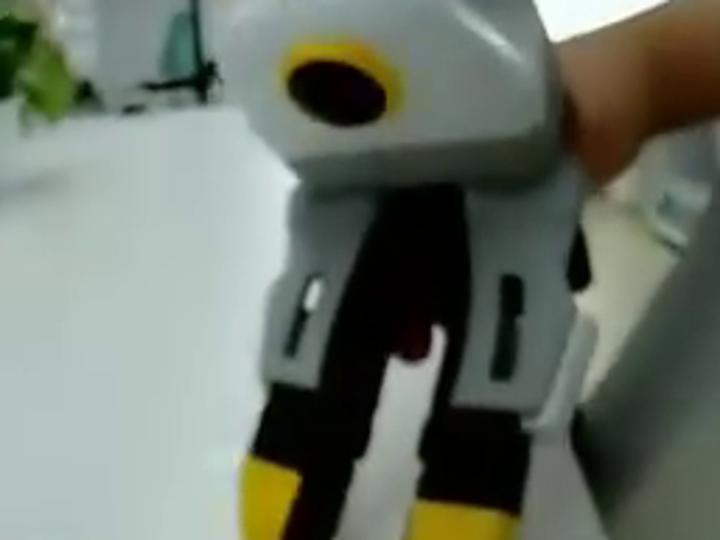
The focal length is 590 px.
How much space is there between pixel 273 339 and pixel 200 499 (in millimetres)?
70

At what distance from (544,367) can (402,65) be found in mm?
72

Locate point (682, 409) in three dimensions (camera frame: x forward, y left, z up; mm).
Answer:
(208, -130, -49)

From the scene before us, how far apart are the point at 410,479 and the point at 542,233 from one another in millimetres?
112

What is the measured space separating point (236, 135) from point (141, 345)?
2.881ft

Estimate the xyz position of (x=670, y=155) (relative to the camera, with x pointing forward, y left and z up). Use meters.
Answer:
(2.247, -1.314, 0.526)

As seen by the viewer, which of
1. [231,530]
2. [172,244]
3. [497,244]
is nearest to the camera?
[497,244]

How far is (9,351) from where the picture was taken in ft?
0.936

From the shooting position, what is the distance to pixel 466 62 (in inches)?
4.75

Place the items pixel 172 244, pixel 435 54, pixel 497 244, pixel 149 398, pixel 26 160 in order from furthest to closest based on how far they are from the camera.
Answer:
1. pixel 26 160
2. pixel 172 244
3. pixel 149 398
4. pixel 497 244
5. pixel 435 54

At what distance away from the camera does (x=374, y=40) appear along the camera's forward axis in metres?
0.119

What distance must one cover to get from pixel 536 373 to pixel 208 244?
37.2 centimetres

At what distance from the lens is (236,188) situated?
0.651m

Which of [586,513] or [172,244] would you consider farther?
[172,244]

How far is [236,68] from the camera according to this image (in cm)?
13.1

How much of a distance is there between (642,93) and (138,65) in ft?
16.562

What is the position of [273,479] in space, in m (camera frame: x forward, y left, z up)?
(0.150, 0.023, -0.056)

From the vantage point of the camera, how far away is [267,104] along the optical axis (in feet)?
0.452

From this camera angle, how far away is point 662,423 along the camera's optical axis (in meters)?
0.213

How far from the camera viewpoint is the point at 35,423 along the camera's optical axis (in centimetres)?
22.5

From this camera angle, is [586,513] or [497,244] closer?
[497,244]

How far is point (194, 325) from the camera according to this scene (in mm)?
323

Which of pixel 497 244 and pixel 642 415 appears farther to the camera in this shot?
pixel 642 415
